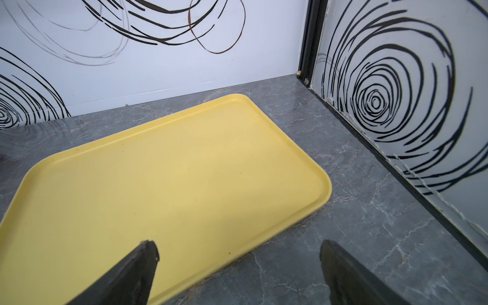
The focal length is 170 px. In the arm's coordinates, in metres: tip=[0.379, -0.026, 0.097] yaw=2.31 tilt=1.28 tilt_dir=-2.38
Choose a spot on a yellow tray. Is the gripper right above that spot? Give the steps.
Yellow tray: at (200, 181)
Where the gripper would land: (246, 285)
Error right in the image ≈ -0.057 m
Error up in the image ≈ 0.109 m
Image right, in the arm's axes = (cos(yaw), sin(yaw)) = (cos(2.31), sin(2.31)) = (-0.674, 0.739)
Image up, in the arm's axes = (-sin(yaw), cos(yaw)) = (-0.739, -0.674)
Move = error right × image right + error up × image up = -0.057 × (-0.674, 0.739) + 0.109 × (-0.739, -0.674) = (-0.042, -0.116) m
Goal = tip + move = (0.379, -0.026) + (-0.042, -0.116) = (0.337, -0.142) m
Length of the move = √((-0.042)² + (-0.116)²) = 0.123 m
Lined up (within 0.02 m)? 0.123 ≥ 0.02, so no
